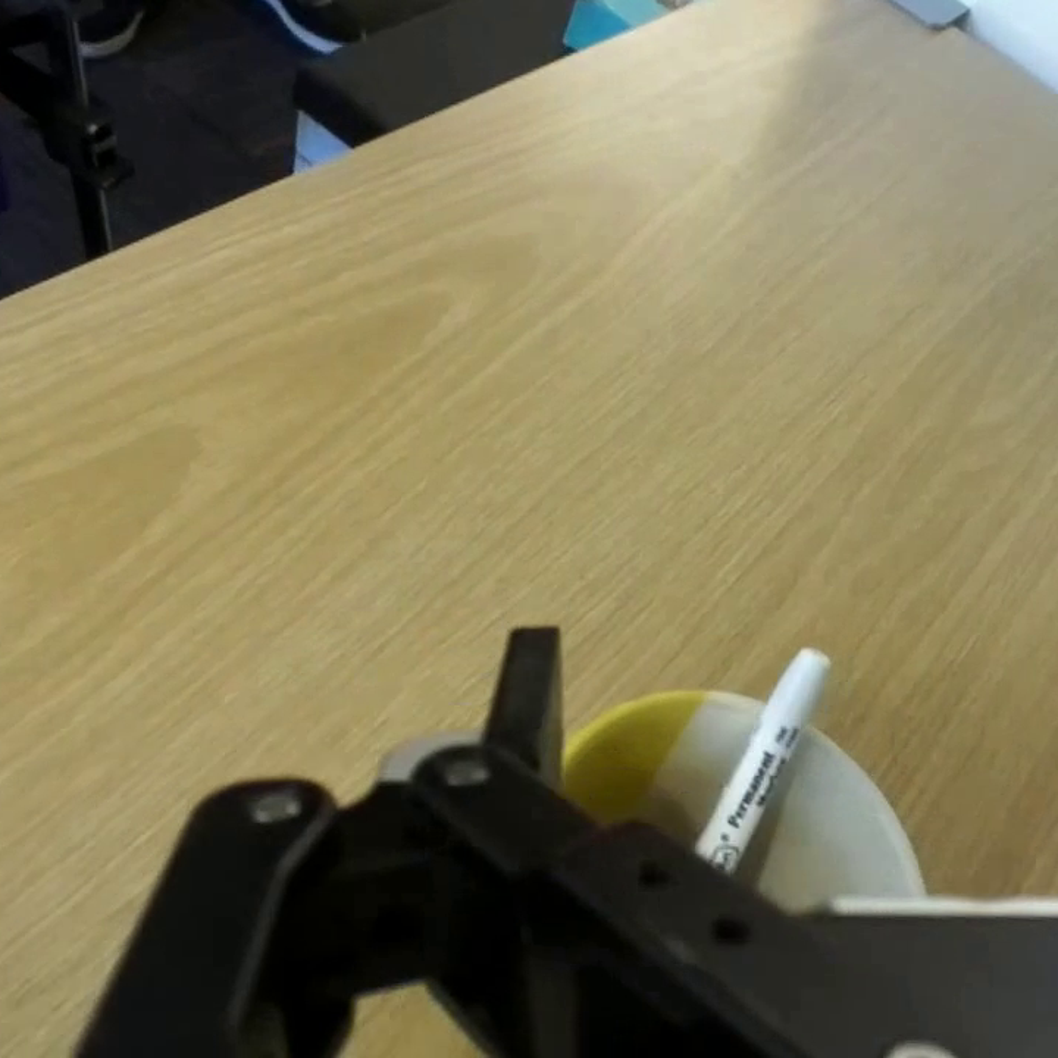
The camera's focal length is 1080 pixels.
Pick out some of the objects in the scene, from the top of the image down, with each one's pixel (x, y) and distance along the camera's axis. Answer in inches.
white permanent marker: [797, 694]; 10.8 in
yellow and white bowl: [664, 760]; 10.8 in

